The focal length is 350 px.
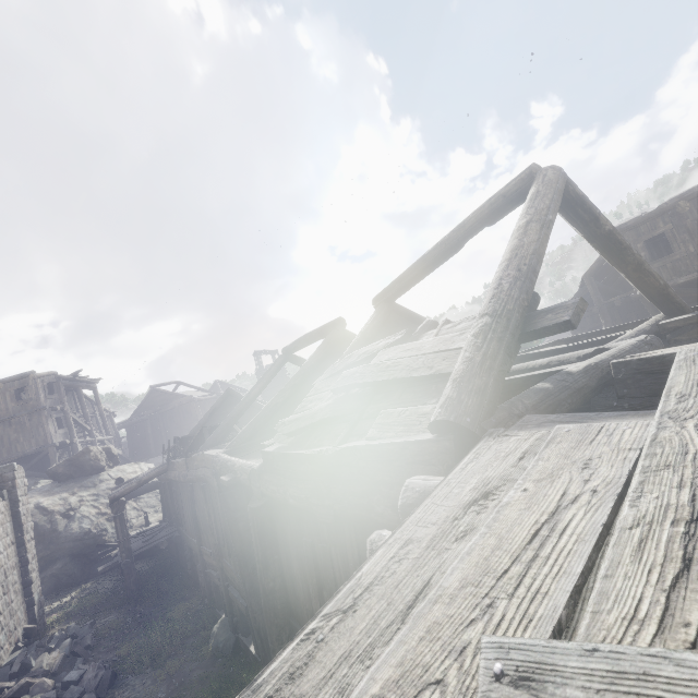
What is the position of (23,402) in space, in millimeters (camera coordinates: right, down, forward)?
(-24107, 3998, 25844)

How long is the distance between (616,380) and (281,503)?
15.7ft

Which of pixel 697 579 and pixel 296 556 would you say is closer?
pixel 697 579

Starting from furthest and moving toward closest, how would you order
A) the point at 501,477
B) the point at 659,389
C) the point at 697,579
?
the point at 659,389 → the point at 501,477 → the point at 697,579

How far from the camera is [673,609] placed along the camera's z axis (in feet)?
2.81

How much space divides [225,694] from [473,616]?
9414mm

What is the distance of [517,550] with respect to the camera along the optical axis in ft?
4.33

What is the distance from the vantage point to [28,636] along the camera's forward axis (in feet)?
39.4

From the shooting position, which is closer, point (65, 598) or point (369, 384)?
point (369, 384)

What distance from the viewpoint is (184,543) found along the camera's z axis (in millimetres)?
15070

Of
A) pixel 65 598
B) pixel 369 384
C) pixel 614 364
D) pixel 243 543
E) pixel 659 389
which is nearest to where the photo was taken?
pixel 659 389

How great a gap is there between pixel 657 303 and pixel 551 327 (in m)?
6.44

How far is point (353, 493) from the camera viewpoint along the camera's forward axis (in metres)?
3.75

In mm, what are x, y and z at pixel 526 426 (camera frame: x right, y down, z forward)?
(1186, 522, 2336)

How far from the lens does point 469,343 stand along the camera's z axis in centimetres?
330

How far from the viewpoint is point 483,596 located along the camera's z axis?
1.20 metres

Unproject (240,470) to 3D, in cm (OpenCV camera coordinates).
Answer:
(-218, 245, 702)

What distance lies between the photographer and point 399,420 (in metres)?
3.66

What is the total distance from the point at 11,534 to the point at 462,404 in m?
18.0

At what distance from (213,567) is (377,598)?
1186cm

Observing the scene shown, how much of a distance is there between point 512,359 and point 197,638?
40.5 feet

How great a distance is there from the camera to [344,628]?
1.39 meters

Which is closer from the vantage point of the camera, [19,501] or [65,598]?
[19,501]
